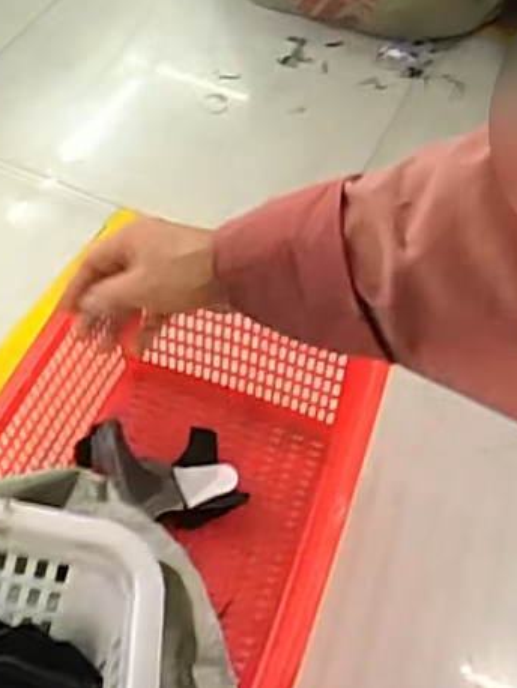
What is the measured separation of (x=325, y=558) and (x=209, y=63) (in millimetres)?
1095

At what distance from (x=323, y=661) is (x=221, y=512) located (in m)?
0.210

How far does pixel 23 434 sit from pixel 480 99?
109.5 cm

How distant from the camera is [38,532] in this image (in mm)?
570

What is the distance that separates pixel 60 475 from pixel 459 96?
1.229 meters

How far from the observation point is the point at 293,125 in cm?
160.7

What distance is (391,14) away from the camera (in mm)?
1597

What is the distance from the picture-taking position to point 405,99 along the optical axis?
162.6 cm

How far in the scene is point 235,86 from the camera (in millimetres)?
1609

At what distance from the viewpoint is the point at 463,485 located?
1.161m

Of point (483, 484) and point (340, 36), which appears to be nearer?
point (483, 484)

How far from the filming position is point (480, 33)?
1727 millimetres

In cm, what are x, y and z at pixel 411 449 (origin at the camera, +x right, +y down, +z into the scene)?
(20.2, 13.6, 116.4)

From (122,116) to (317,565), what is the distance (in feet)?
3.375

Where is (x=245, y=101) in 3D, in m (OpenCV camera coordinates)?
(-0.025, -0.462, 1.587)

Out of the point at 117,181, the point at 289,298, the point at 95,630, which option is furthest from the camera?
the point at 117,181

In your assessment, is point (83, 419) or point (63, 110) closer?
point (83, 419)

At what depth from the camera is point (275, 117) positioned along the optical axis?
160.3 centimetres

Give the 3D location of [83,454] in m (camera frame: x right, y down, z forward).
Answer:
(-0.220, 0.135, 1.111)

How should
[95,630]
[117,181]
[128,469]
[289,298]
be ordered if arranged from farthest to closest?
[117,181], [128,469], [95,630], [289,298]

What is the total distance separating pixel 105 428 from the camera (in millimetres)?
1109

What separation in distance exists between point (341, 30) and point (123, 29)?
1.465 feet

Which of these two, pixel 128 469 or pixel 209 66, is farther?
pixel 209 66
